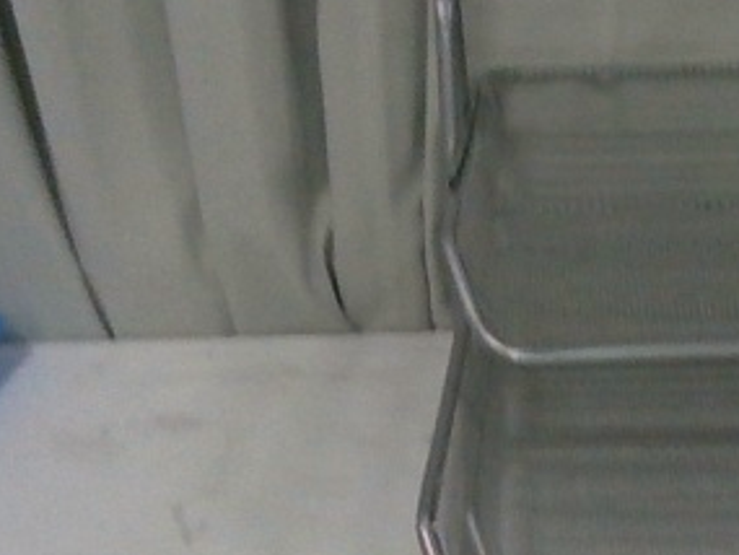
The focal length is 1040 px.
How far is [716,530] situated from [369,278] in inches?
12.59

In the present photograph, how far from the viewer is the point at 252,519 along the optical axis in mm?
582

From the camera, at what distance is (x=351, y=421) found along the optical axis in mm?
665

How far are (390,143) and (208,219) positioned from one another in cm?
14.1

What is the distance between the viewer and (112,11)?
0.698 m

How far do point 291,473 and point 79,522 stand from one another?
0.122 metres

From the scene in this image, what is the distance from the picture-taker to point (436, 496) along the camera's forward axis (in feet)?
1.144

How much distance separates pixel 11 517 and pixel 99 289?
0.730 ft

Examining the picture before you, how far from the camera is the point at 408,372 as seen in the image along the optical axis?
2.345 feet

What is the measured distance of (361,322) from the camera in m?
0.774

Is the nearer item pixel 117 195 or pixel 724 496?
pixel 724 496

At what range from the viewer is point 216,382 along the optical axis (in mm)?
734

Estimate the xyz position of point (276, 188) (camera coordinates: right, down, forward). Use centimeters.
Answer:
(-6.0, -5.8, 71.8)

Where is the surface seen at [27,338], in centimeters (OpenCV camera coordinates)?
(-25.8, 4.9, 82.8)

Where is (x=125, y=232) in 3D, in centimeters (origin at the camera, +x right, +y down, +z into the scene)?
(-16.8, -2.9, 76.4)

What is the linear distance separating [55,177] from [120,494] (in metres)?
0.250

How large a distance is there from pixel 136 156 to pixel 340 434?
0.239 metres

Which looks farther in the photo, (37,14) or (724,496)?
(37,14)

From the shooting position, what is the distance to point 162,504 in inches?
23.86

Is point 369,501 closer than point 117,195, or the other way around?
point 369,501

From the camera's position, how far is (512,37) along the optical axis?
0.707 metres
